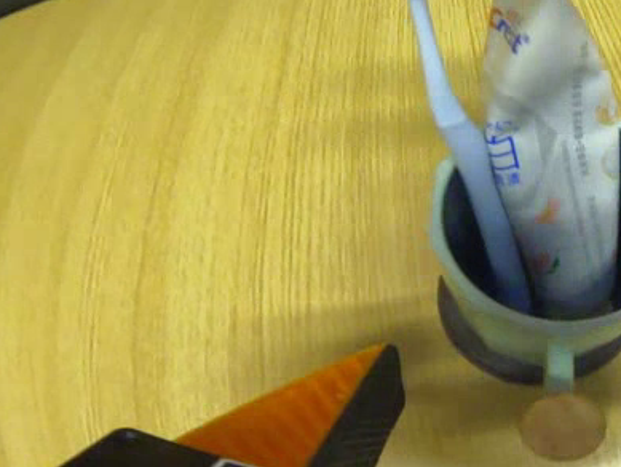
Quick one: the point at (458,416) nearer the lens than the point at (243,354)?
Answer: yep
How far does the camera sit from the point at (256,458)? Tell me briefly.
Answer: 11.2 cm from the camera.
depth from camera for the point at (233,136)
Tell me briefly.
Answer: The camera is 38.6 cm from the point at (233,136).
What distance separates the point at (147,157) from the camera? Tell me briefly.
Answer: It's roughly 40.8 cm from the lens.
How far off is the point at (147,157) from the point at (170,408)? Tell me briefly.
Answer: 21.4 cm
